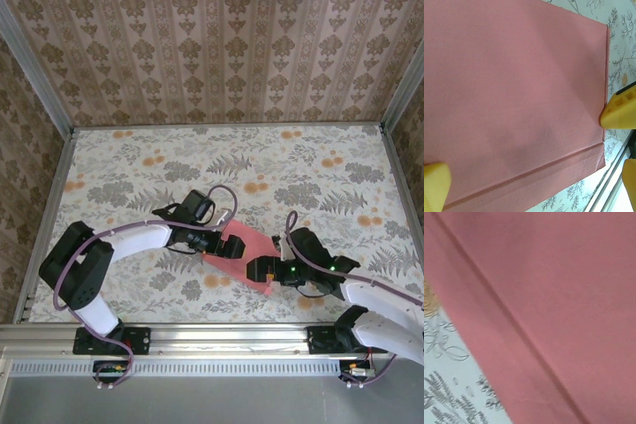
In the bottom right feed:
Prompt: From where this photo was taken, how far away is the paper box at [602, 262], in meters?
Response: 0.103

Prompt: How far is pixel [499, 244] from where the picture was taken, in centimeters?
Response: 12.7

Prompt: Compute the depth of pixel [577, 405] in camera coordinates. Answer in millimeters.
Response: 115

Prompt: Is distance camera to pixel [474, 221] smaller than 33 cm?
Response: Yes.

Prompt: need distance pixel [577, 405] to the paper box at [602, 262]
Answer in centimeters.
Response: 4.9

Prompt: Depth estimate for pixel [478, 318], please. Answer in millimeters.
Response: 138

